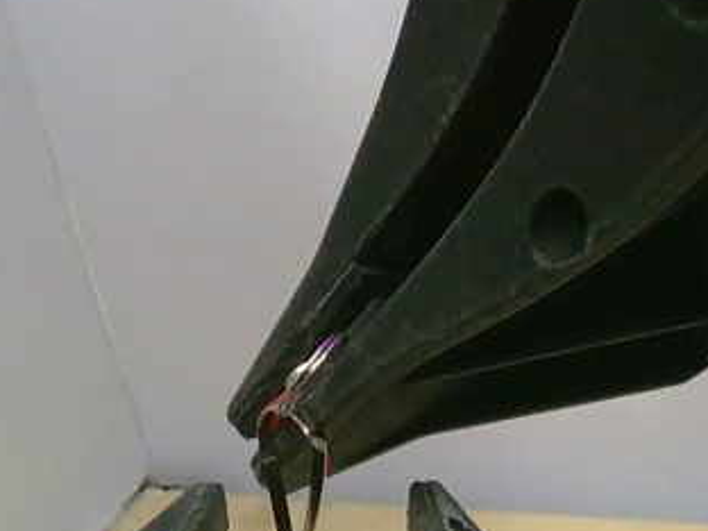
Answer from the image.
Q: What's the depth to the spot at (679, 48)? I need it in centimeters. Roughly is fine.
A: ~8 centimeters
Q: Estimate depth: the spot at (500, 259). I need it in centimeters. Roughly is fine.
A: ~11 centimeters
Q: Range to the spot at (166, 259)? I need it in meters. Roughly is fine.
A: ~0.85 meters
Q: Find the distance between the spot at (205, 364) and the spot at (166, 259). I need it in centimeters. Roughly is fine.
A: ~11 centimeters
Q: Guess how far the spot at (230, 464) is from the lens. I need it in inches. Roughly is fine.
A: ~36 inches
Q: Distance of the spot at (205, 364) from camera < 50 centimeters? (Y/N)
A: N
